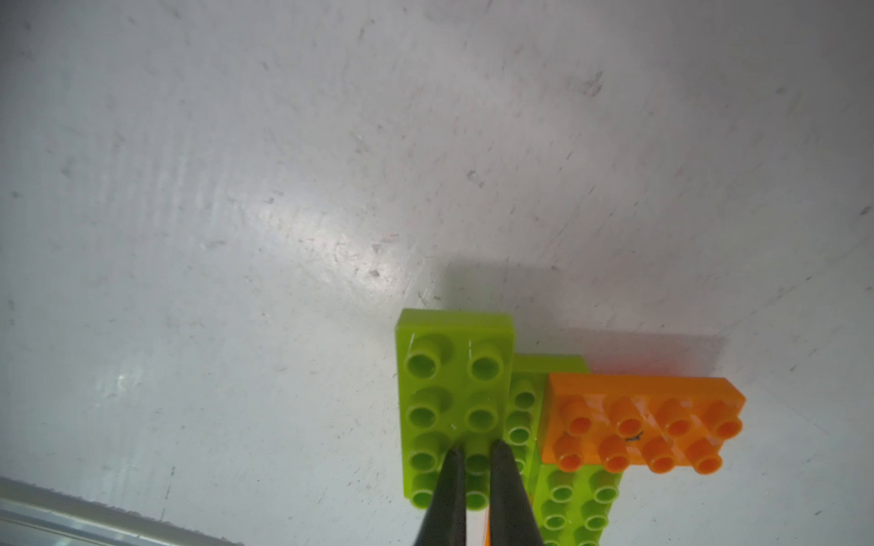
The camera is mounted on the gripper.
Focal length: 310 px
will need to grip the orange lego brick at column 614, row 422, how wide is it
Around 0.031m
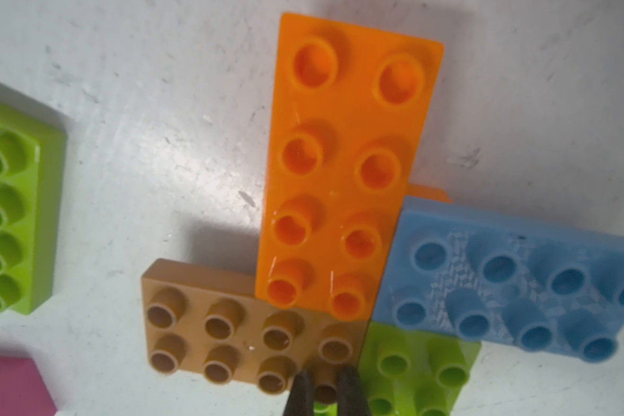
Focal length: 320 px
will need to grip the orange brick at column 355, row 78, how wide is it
Around 0.031m
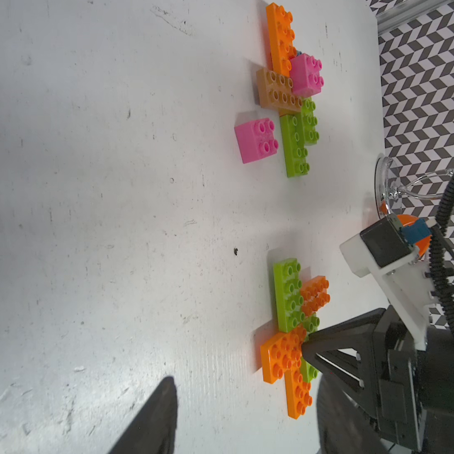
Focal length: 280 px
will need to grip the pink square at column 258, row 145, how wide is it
Around 0.035m
